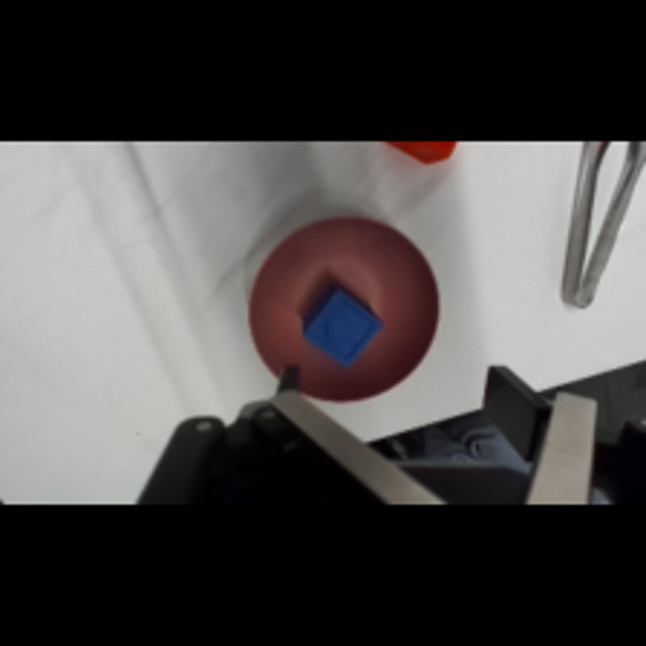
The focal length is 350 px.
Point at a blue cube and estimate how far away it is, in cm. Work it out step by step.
Location: (341, 324)
Opposite edges: (322, 351), (360, 300)
Size in pixels = sqrt((360 - 322)^2 + (351 - 300)^2) = 64 px
Real size: about 6.1 cm
Distance from the camera = focal length * real size / size in pixels = 350 * 6.1 / 64 = 33.4 cm
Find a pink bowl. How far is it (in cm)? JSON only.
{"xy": [278, 286], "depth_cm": 34.7}
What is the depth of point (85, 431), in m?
0.398
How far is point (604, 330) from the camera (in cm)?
40.5
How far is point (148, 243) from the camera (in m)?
0.344
